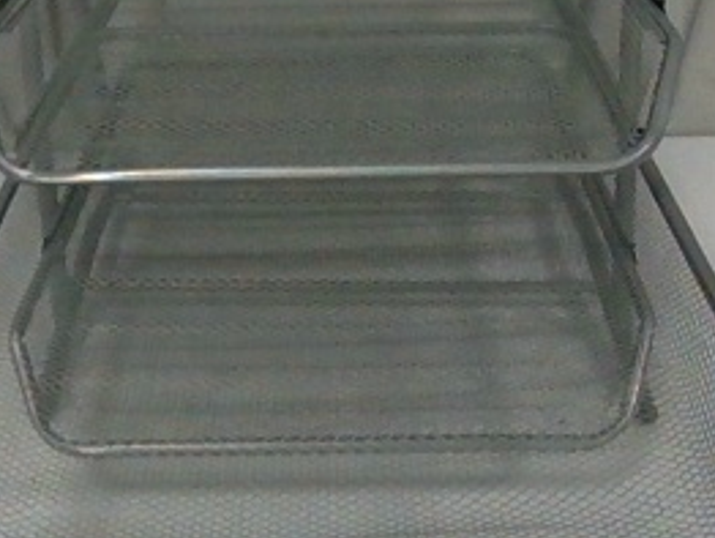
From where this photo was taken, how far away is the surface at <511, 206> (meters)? 0.668
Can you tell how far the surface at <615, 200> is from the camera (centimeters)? 46.6
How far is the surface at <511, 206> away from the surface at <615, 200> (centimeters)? 20.3
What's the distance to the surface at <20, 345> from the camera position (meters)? 0.405
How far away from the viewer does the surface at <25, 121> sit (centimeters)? 41.2
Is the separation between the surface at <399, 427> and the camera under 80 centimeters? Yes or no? yes
